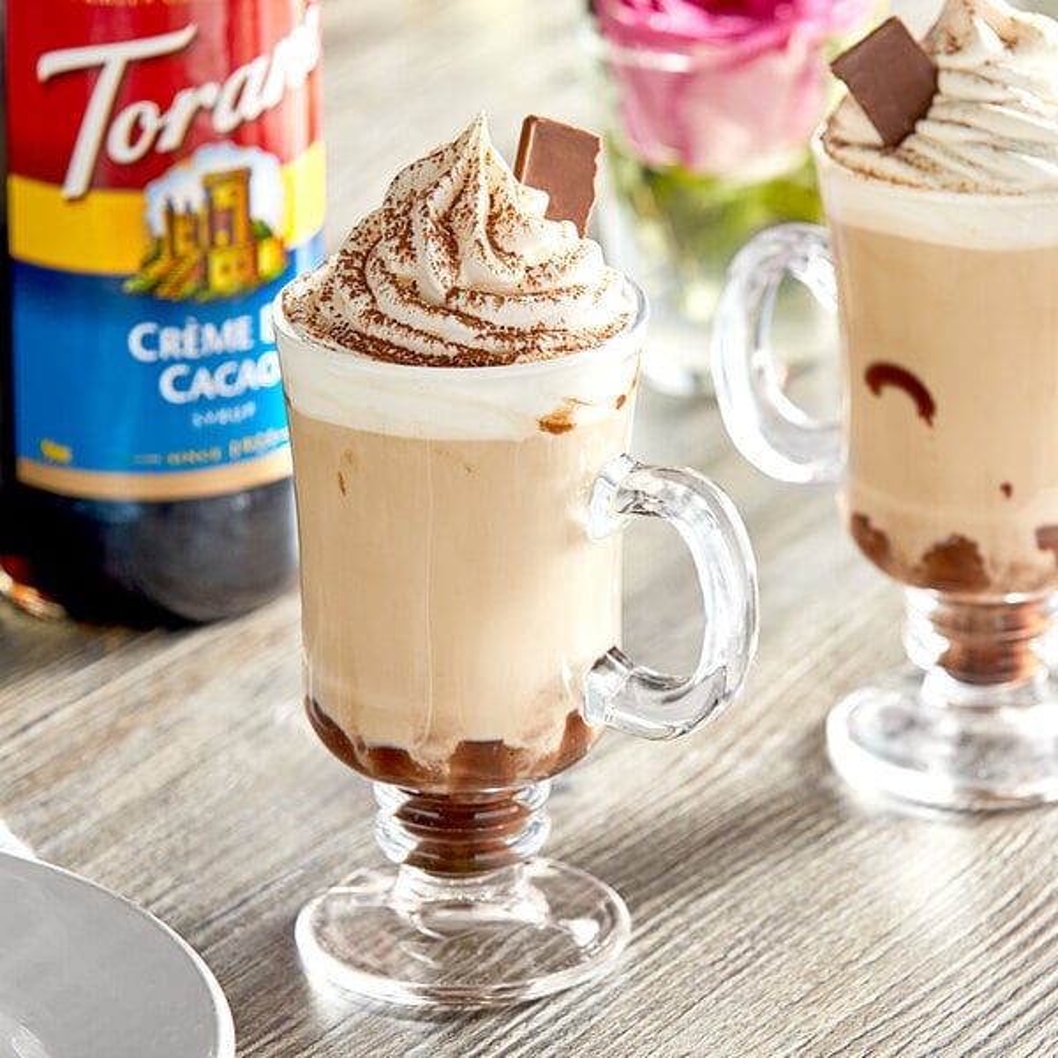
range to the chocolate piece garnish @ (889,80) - 81 cm
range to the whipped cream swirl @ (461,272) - 74 cm
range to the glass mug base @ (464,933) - 78 cm
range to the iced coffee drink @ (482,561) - 74 cm
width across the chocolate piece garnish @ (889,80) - 2 cm
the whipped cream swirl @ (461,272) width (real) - 7 cm
